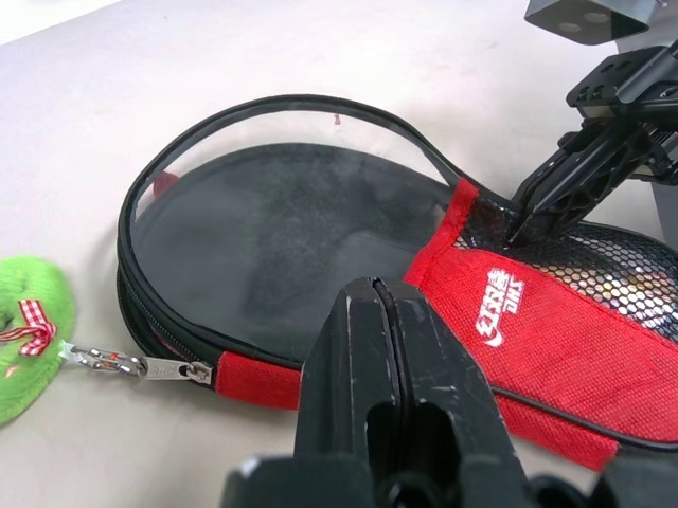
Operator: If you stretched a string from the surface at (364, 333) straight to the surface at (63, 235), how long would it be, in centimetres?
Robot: Somewhere around 20 cm.
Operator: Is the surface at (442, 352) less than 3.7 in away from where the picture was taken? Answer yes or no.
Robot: Yes
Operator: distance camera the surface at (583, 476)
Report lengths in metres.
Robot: 0.14 m from the camera.
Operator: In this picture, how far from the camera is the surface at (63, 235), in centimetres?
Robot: Looks like 21 cm.
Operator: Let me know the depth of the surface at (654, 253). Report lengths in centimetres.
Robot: Its depth is about 20 cm.
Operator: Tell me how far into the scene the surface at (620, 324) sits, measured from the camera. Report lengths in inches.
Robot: Roughly 6 in.
